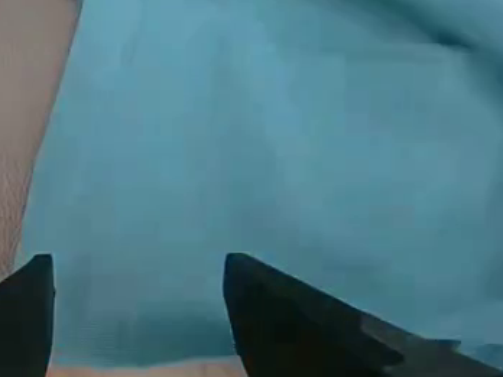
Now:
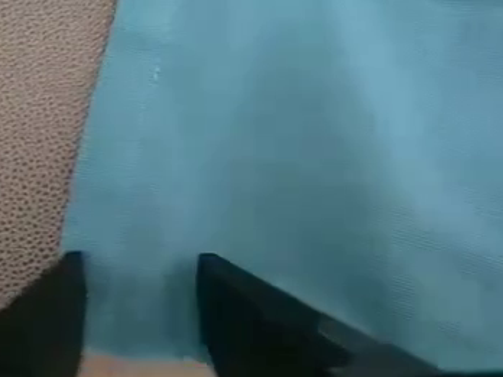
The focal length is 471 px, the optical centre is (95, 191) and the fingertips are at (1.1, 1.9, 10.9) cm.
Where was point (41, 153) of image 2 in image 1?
out of view
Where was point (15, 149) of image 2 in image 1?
out of view
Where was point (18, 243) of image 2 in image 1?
out of view
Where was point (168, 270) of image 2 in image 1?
[116, 280]
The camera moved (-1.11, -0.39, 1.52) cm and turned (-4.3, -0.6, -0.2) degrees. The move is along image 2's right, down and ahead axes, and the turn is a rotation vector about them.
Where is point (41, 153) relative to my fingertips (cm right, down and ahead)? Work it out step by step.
Match in image 1: out of view, so can't triangulate
Depth by eye ≈ 10.7 cm
Right of the camera = (x - centre x) · depth / focal length = (41 - 95) · 10.7 / 471 = -1.2 cm
Down from the camera = (y - centre y) · depth / focal length = (153 - 191) · 10.7 / 471 = -0.9 cm
From the fingertips = (right, down, depth) - fingertips = (-1.2, -0.9, 10.7) - (1.1, 1.9, 10.9) = (-2.3, -2.8, -0.2) cm
Would the fingertips close on that exact spot? no
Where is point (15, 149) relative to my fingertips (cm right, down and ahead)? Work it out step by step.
Match in image 1: out of view, so can't triangulate
Depth by eye ≈ 10.7 cm
Right of the camera = (x - centre x) · depth / focal length = (15 - 95) · 10.7 / 471 = -1.8 cm
Down from the camera = (y - centre y) · depth / focal length = (149 - 191) · 10.7 / 471 = -1.0 cm
From the fingertips = (right, down, depth) - fingertips = (-1.8, -1.0, 10.7) - (1.1, 1.9, 10.9) = (-2.9, -2.9, -0.2) cm
Would the fingertips close on that exact spot? no
